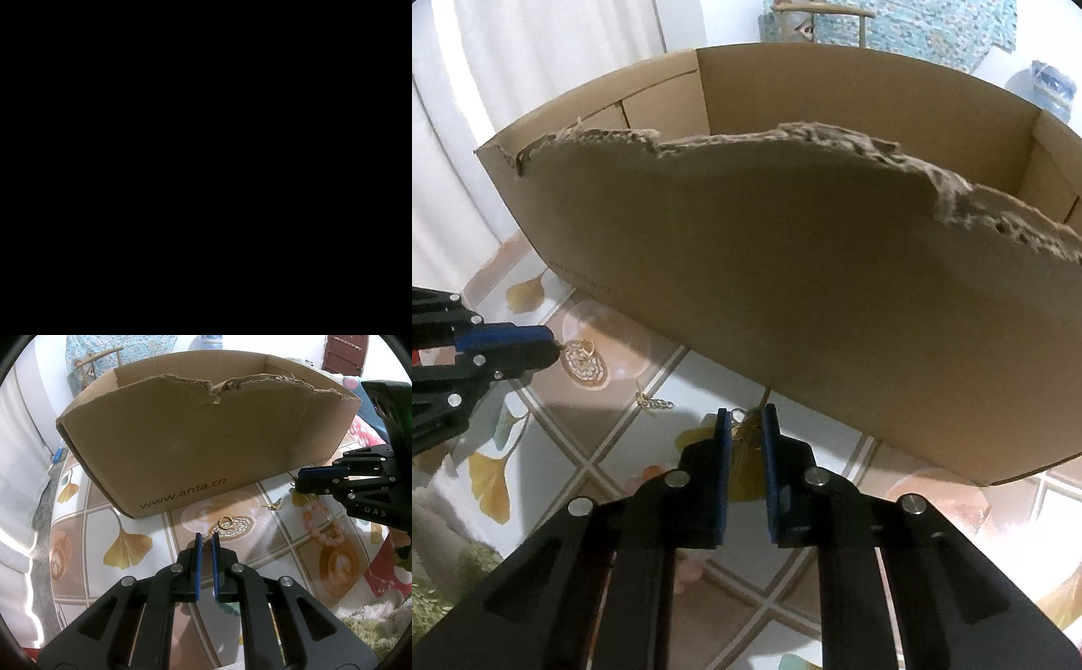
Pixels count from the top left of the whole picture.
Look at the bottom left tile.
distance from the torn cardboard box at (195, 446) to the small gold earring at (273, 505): 9.8cm
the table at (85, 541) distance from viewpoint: 12.4cm
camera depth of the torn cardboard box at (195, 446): 9.3cm
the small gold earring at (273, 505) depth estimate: 14.7cm
